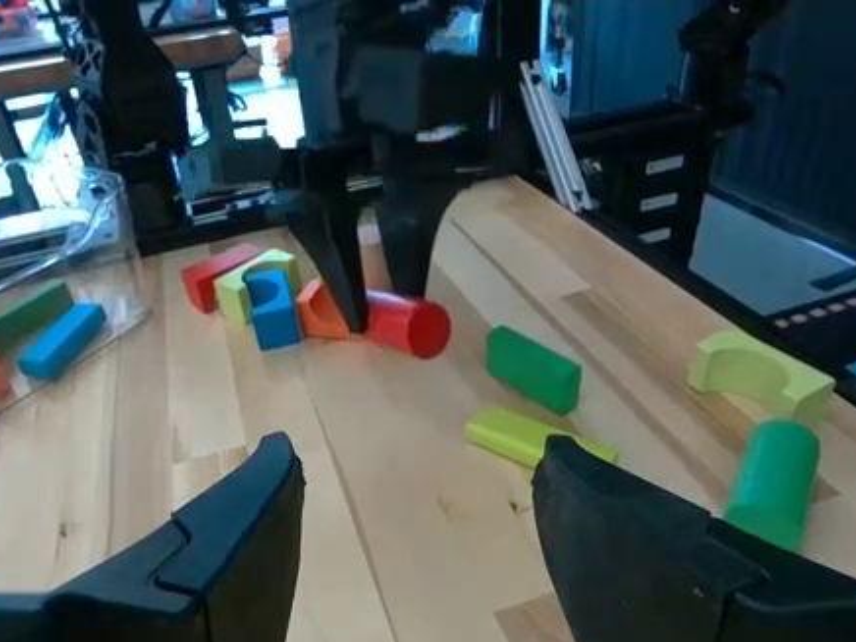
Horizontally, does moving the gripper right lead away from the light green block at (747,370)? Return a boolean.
false

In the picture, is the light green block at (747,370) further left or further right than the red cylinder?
right

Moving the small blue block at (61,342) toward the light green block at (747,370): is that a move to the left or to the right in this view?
right

